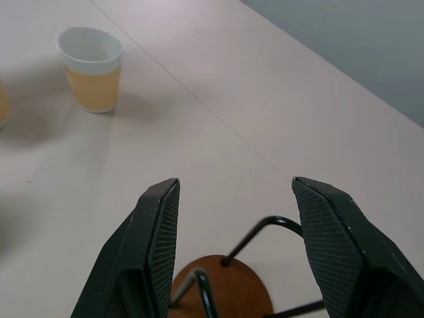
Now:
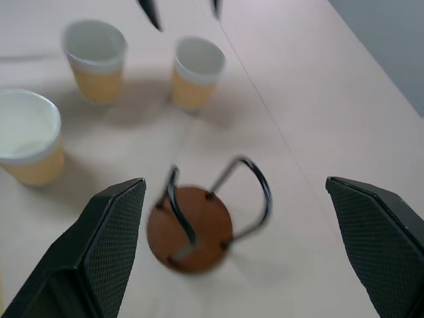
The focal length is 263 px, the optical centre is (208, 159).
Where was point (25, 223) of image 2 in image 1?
out of view
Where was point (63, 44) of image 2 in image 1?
out of view
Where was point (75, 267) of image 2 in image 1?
on the gripper
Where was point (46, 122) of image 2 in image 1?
out of view
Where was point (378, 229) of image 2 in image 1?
on the gripper
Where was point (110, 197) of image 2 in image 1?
on the gripper
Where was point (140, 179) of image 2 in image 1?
on the gripper
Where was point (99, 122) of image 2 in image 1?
out of view
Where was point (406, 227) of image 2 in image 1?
on the gripper
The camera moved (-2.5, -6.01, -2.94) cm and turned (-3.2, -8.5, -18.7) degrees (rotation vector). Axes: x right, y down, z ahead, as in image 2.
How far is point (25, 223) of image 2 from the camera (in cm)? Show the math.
Match in image 1: out of view, so can't triangulate
Depth ≈ 26.1 cm
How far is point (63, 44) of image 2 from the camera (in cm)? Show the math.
Match in image 1: out of view, so can't triangulate
Depth ≈ 28.3 cm
